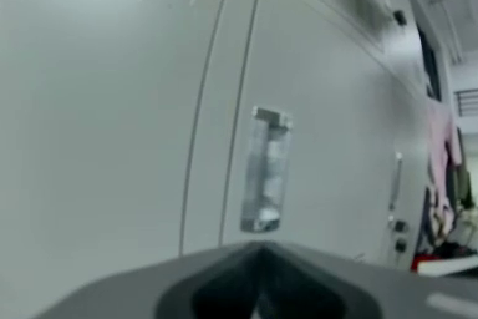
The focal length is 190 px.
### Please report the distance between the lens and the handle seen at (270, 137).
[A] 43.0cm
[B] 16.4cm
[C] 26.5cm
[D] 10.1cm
B

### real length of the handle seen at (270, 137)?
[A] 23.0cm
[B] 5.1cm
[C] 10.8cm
C

